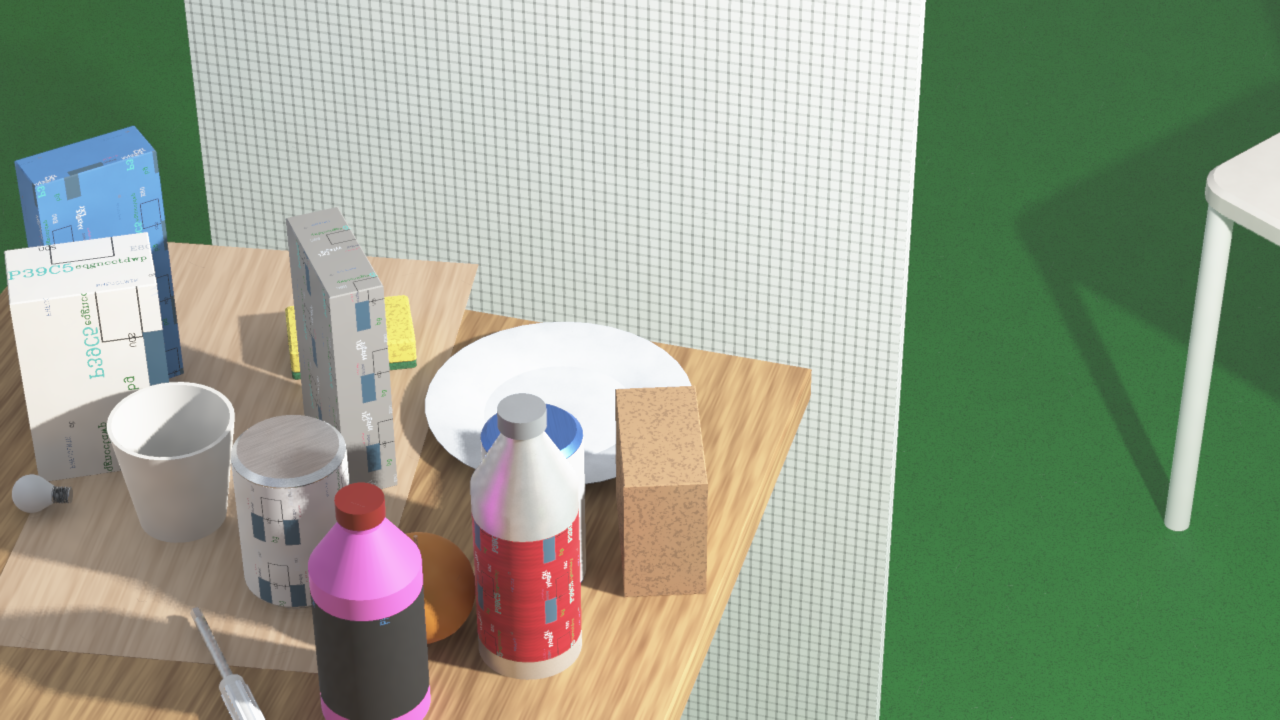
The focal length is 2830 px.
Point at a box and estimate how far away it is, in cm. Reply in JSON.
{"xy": [661, 491], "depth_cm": 181.4}
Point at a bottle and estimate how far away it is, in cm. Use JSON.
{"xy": [526, 547], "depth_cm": 173.7}
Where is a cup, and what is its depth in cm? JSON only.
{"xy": [175, 457], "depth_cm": 185.5}
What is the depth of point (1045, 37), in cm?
405.8
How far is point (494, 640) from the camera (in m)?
1.794
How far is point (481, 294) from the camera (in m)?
2.509
